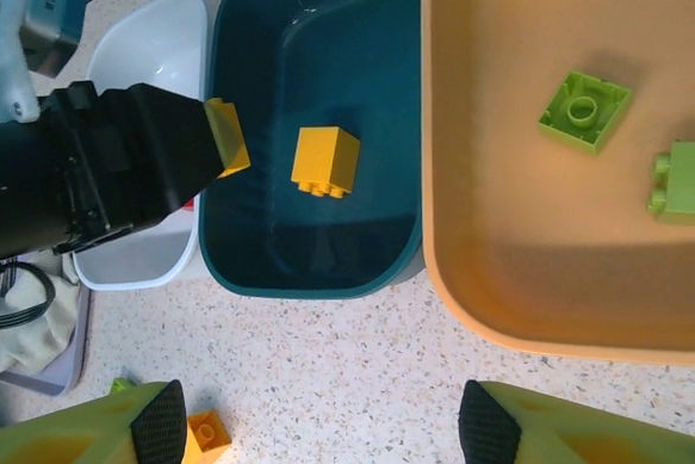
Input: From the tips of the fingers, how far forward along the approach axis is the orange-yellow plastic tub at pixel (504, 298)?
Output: About 0.15 m
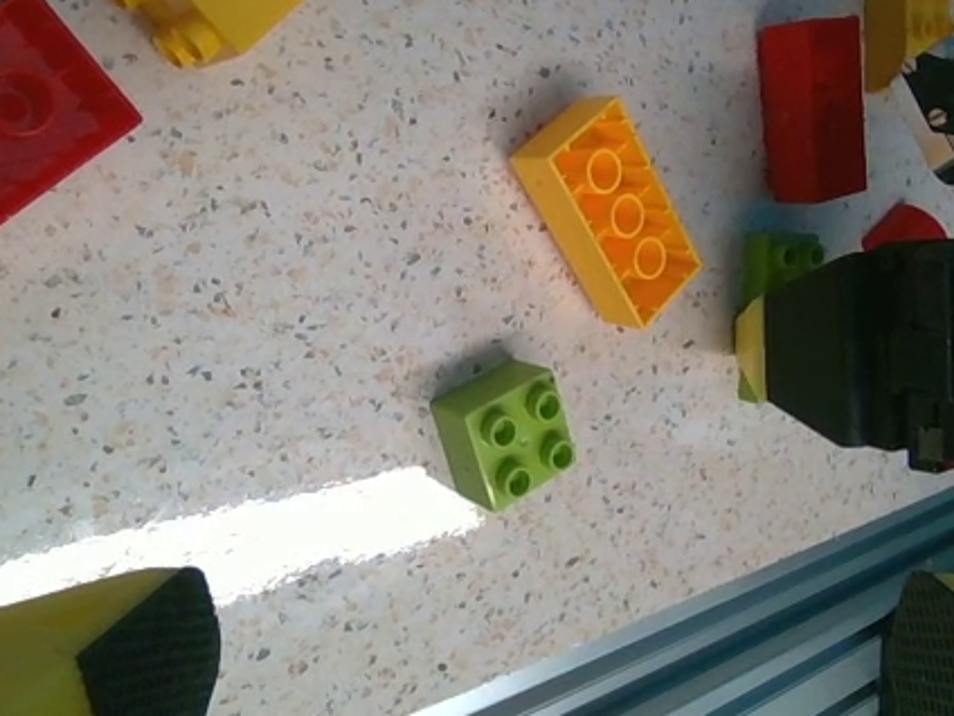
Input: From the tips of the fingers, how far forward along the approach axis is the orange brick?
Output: About 0.17 m
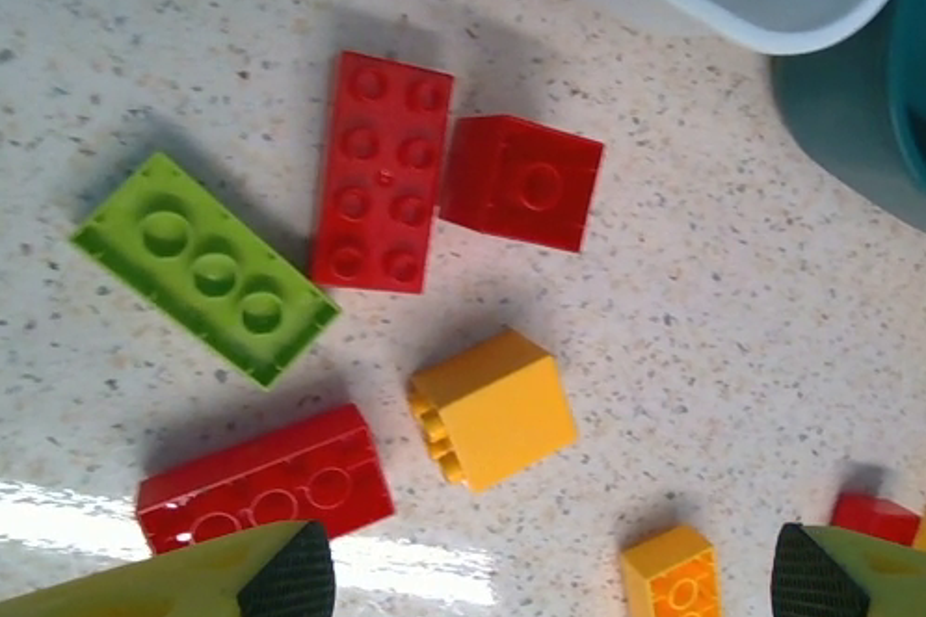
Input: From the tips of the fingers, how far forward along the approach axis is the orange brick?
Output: About 0.13 m
